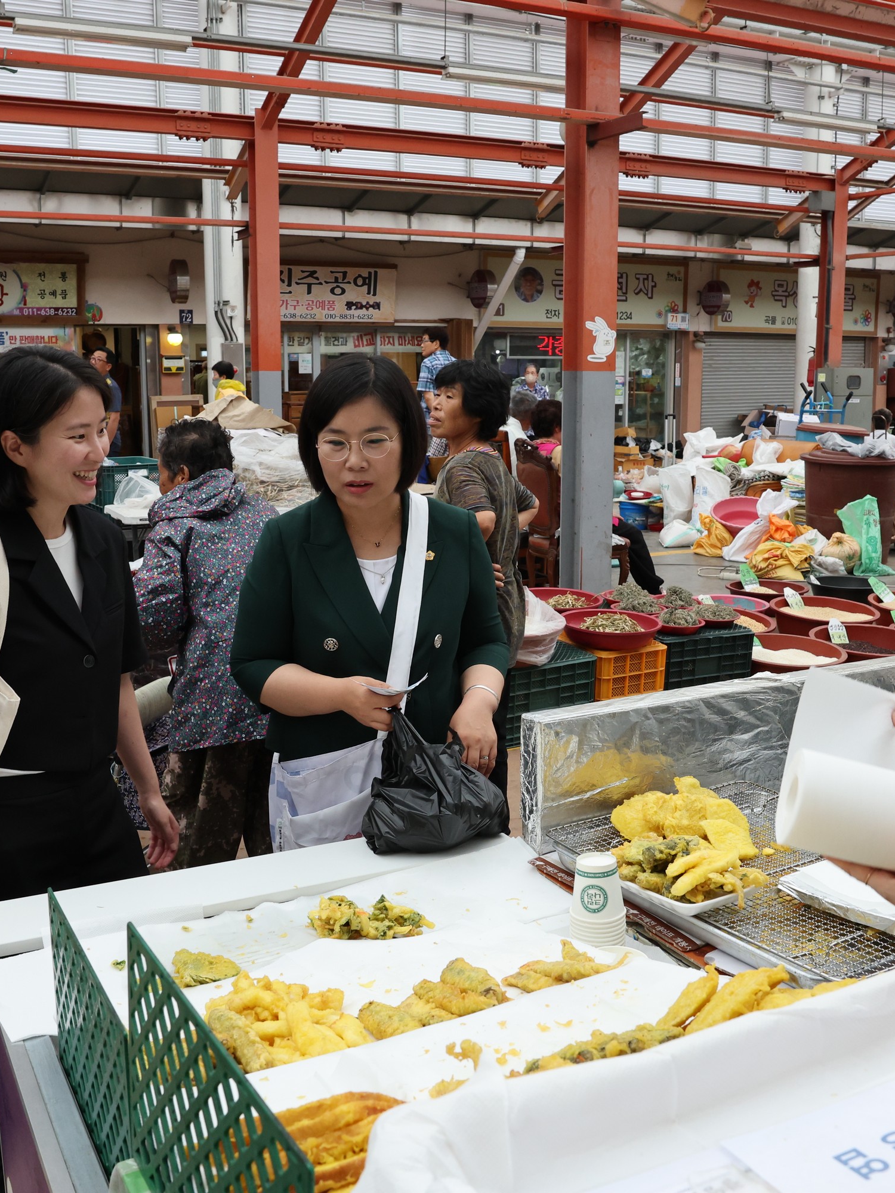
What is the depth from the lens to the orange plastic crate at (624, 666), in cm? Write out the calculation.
Edges: (595, 675), (666, 664)
Physical span parallel to the image plane: about 33.2 cm
Span in pixels = sqrt((666 - 595)^2 + (675 - 664)^2) = 72 px
Focal length: about 1100 px
Depth = focal length * physical span / span in pixels = 1100 * 33.2 / 72 = 507.2 cm
